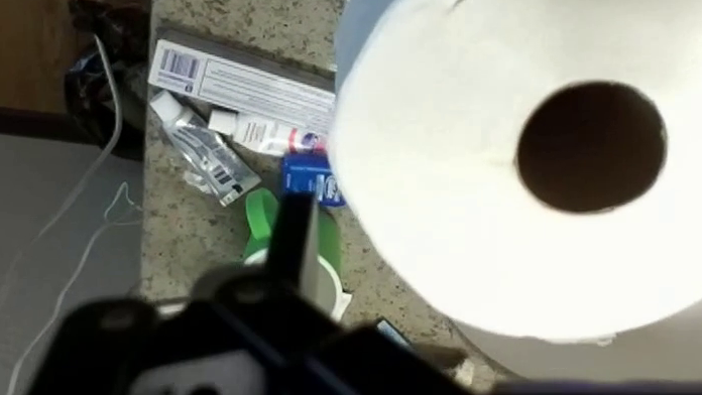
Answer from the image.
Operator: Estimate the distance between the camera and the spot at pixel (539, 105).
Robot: about 20.7cm
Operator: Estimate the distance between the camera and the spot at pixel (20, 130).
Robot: about 135.6cm
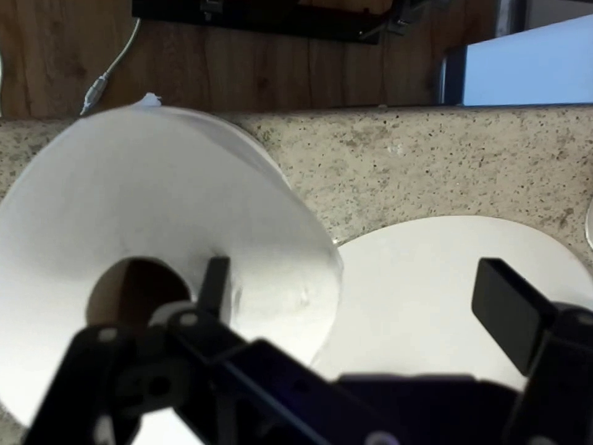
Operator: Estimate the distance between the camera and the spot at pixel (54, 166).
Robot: about 14.5cm
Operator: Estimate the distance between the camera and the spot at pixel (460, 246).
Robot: about 46.1cm
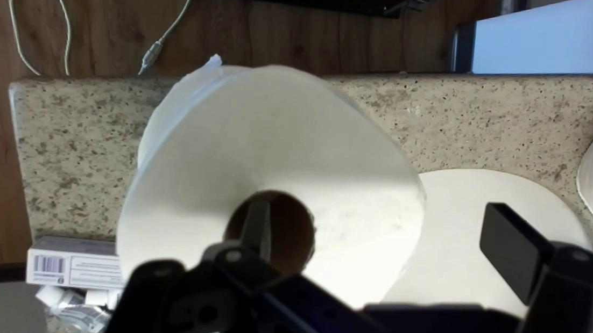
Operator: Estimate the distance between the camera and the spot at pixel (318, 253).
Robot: about 17.1cm
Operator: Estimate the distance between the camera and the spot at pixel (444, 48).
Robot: about 126.5cm
